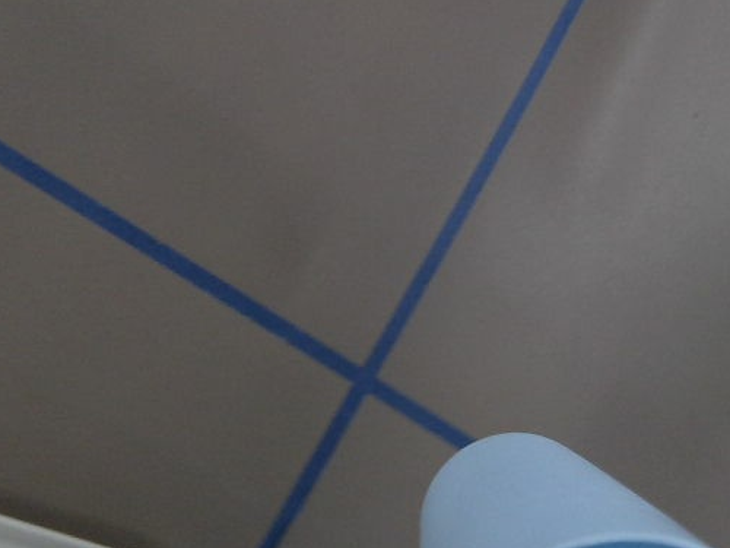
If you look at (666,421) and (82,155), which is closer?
(82,155)

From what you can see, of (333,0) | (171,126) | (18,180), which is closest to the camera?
(18,180)

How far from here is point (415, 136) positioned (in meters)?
0.40

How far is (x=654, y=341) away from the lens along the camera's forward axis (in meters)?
0.43

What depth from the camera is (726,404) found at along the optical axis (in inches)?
17.24

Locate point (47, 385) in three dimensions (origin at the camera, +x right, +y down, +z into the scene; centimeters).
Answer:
(-15.0, 5.3, 32.3)

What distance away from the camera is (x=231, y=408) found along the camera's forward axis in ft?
1.13

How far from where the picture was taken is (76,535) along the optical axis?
0.31 meters

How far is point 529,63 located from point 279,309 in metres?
0.23

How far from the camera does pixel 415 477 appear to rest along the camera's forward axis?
368mm

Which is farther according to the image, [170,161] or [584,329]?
[584,329]

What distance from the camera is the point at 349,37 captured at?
0.40 metres

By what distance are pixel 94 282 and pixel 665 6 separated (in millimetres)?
416

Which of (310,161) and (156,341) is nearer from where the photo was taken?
(156,341)

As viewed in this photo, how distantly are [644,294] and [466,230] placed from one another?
13.0 centimetres

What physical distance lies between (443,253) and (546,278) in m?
0.07

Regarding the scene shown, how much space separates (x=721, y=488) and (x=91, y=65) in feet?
1.47

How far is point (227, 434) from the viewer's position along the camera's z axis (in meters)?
0.34

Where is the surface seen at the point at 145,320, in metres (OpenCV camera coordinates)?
(-0.109, 0.023, 0.341)

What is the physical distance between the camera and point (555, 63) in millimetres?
441

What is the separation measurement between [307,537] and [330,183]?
7.47 inches

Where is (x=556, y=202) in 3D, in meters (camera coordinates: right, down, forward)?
(0.120, -0.045, 0.424)

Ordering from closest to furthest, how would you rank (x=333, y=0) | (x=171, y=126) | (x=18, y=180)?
(x=18, y=180), (x=171, y=126), (x=333, y=0)
